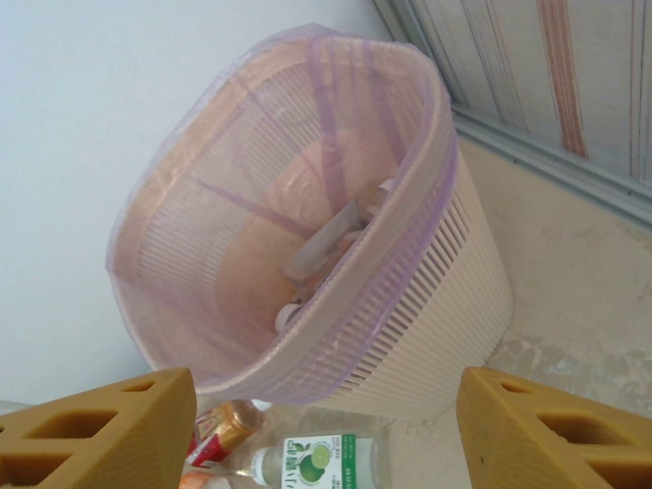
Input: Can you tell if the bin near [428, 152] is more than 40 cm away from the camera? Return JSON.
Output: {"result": false}
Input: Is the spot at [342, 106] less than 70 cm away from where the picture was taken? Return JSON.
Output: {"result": true}
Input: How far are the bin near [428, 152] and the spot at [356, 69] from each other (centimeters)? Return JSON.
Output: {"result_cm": 13.0}
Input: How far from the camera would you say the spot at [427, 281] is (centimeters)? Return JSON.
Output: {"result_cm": 26.0}
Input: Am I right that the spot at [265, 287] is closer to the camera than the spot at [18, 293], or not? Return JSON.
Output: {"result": true}
